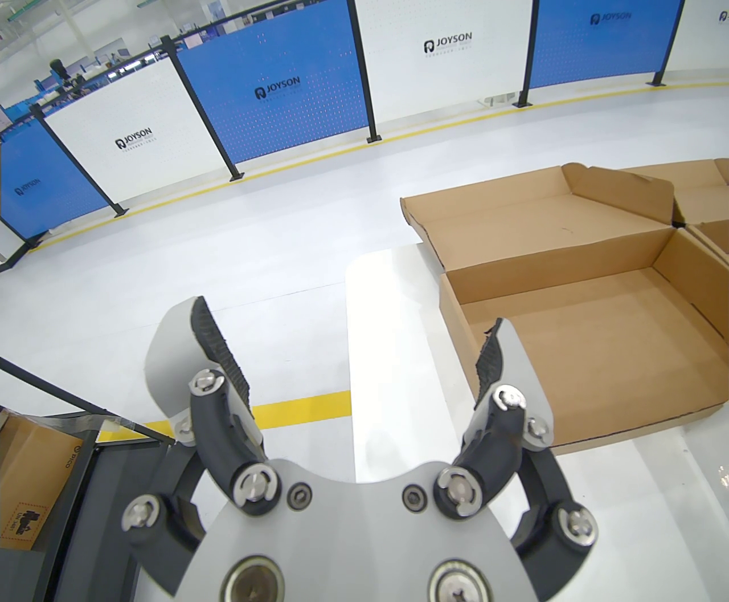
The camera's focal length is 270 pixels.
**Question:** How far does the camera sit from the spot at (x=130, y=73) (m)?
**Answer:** 2.161 meters.

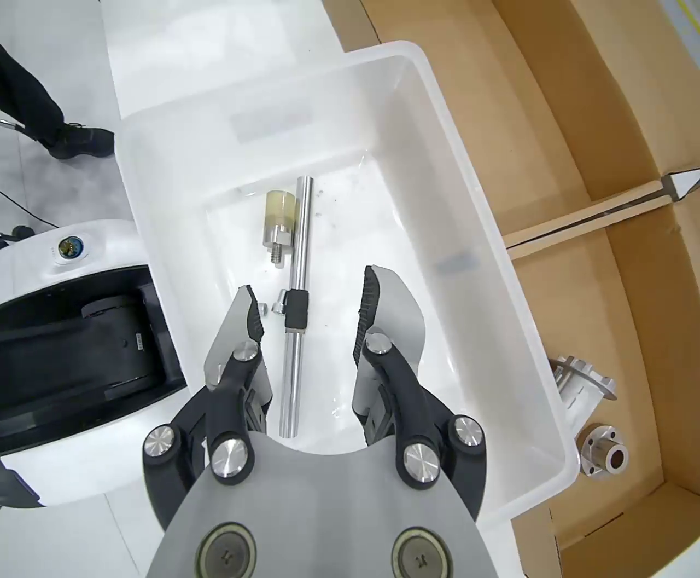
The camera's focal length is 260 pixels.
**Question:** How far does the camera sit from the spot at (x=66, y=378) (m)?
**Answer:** 0.503 meters.

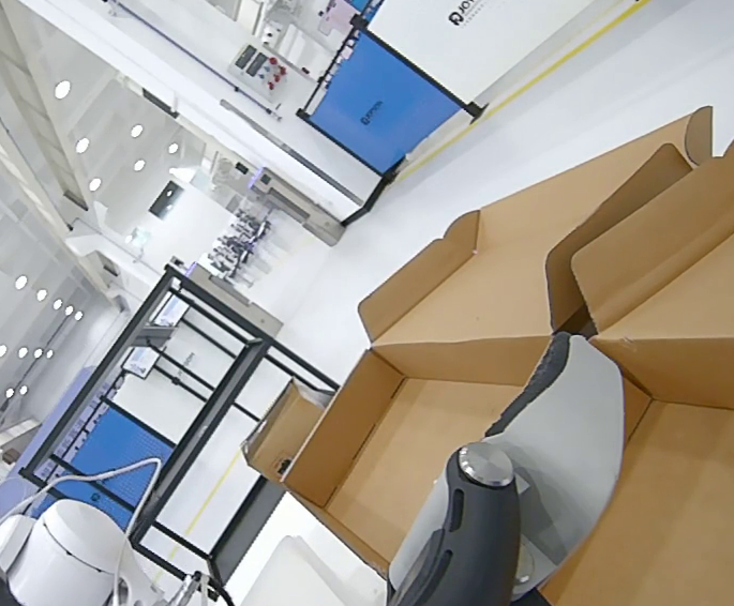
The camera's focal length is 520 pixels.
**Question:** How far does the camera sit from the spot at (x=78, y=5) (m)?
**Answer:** 2.592 meters.

